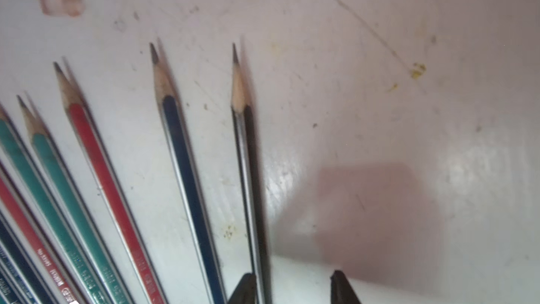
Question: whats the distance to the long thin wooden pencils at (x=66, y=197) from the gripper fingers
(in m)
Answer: Roughly 0.125 m.

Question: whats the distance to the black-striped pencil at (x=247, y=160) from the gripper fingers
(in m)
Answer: Roughly 0.048 m.

